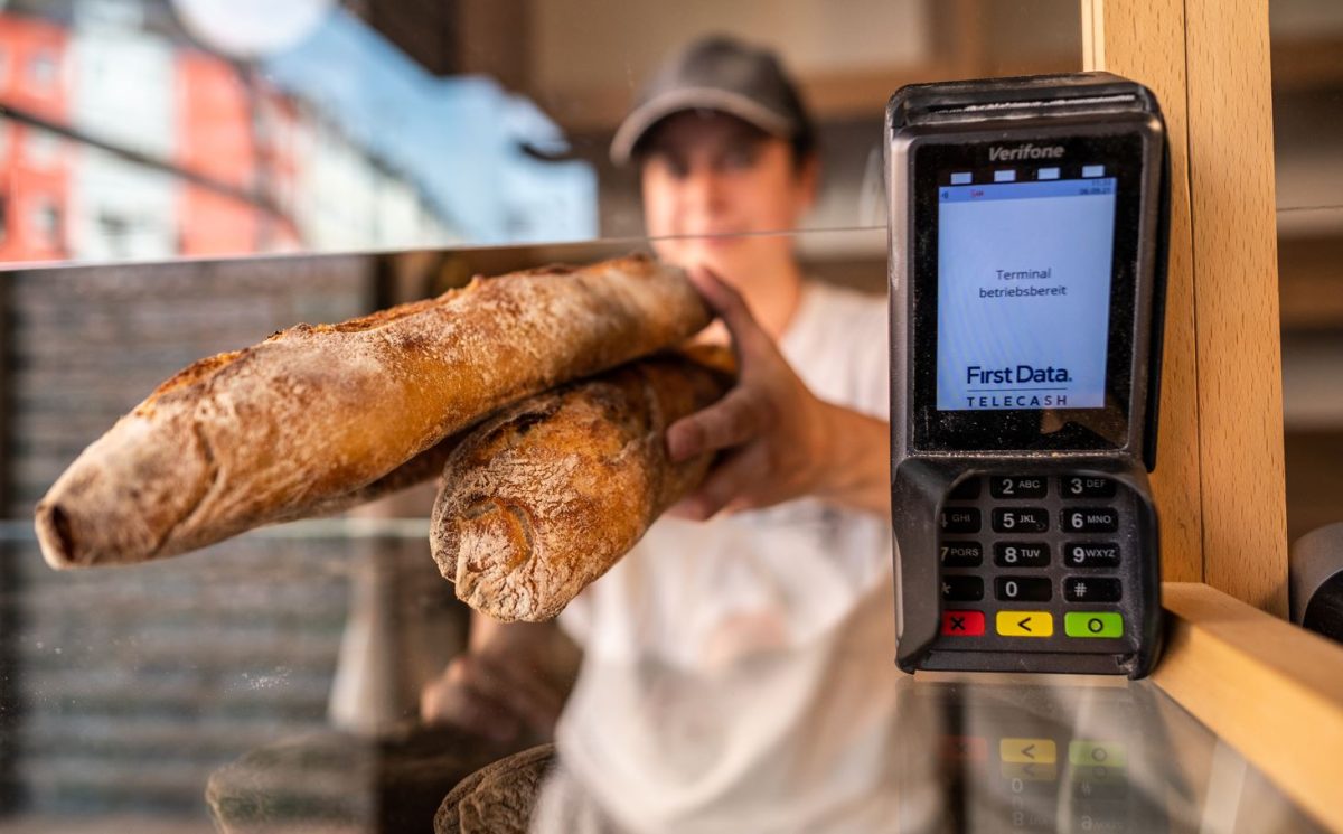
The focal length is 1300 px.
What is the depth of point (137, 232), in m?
1.608
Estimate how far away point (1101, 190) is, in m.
0.628
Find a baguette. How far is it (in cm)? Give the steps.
Position in the image: (348, 408)
Edges: (36, 525), (681, 278)
Span in pixels = sqrt((681 - 36)**2 + (525 - 278)**2) = 691 px
Real span ~ 31.9 cm
Distance = focal length * real span / span in pixels = 1300 * 31.9 / 691 = 60.0 cm
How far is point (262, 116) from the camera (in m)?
1.718
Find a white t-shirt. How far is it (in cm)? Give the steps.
Position in the image: (759, 546)
Edges: (665, 659), (885, 305)
Span in pixels = sqrt((885 - 665)**2 + (659 - 305)**2) = 417 px
Real span ~ 46.9 cm
Distance = focal length * real span / span in pixels = 1300 * 46.9 / 417 = 146.2 cm
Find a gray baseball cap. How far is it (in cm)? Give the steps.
Position in the image: (719, 92)
Edges: (636, 102), (791, 83)
Span in pixels = sqrt((791 - 636)**2 + (102 - 83)**2) = 156 px
Real span ~ 18.5 cm
Distance = focal length * real span / span in pixels = 1300 * 18.5 / 156 = 154.2 cm
